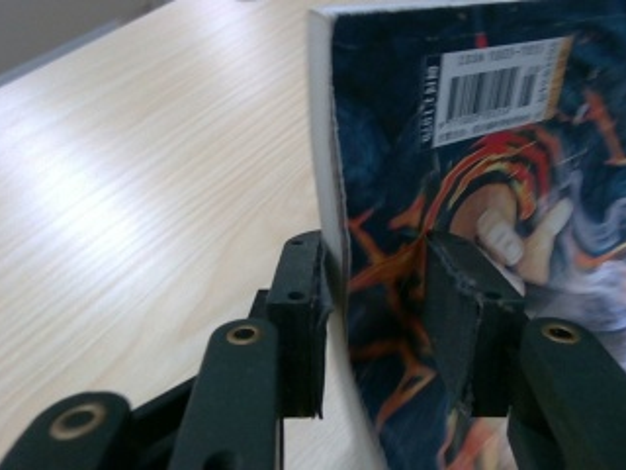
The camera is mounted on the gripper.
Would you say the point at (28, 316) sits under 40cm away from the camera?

yes

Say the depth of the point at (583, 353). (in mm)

about 60mm

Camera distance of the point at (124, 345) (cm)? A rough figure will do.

about 18cm

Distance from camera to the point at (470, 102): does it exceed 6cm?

yes

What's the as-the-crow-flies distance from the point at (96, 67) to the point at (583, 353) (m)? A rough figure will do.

about 0.42m

